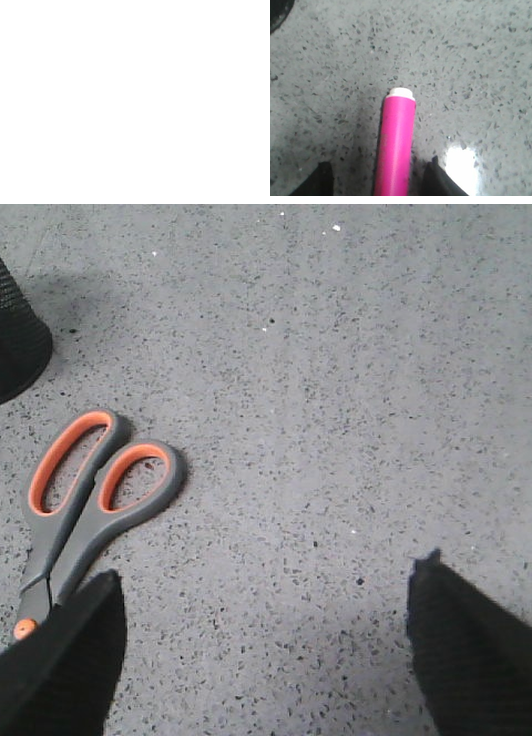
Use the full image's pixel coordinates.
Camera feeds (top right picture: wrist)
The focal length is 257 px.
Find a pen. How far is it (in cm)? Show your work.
Pixel: (394, 171)
Opposite edges: (377, 165), (409, 168)
Size in the image = sqrt((409 - 377)**2 + (168 - 165)**2) = 32 px
Real size ~ 1.6 cm
Depth = focal length * real size / size in the image = 257 * 1.6 / 32 = 12.9 cm
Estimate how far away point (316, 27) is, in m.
0.156
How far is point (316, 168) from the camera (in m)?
0.103
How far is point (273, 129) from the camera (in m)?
0.142
